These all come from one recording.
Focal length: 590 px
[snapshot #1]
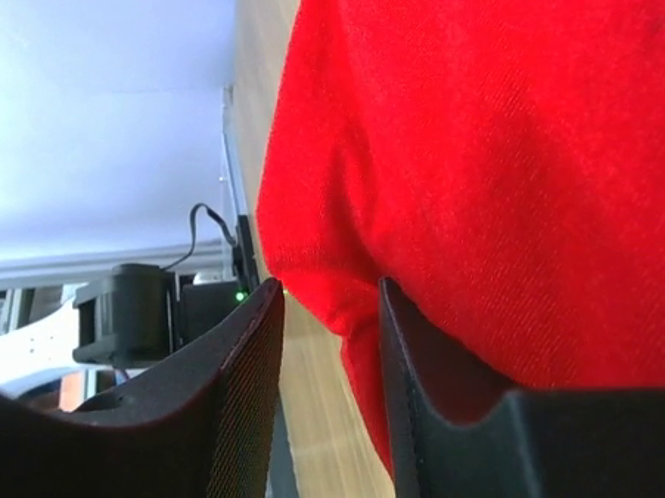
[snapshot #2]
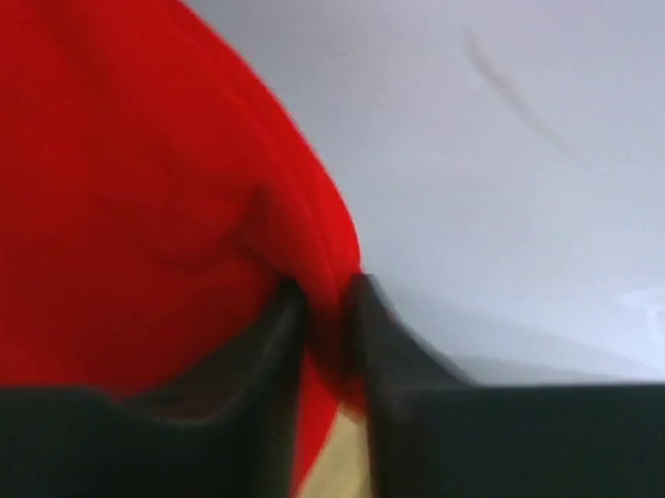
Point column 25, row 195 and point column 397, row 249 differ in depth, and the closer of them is point column 25, row 195.
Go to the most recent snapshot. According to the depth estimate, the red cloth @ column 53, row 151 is 5.4in from the camera.
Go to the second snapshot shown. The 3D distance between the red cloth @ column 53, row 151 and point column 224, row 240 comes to 1.8in.
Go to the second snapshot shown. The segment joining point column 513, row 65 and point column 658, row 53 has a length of 1.3in.
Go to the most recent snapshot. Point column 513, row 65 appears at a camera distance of 5.4in.
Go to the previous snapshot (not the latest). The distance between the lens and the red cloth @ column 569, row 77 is 3.5in.
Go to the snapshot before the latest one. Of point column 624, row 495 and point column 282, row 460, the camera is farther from point column 282, row 460.
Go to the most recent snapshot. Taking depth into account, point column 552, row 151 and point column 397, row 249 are 3.4in apart.
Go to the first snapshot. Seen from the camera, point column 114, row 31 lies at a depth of 24.8in.
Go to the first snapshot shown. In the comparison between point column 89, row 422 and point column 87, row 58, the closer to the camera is point column 89, row 422.
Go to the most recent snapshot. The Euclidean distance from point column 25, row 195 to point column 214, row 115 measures 2.0in.
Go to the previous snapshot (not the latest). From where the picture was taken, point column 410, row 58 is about 4.9in away.
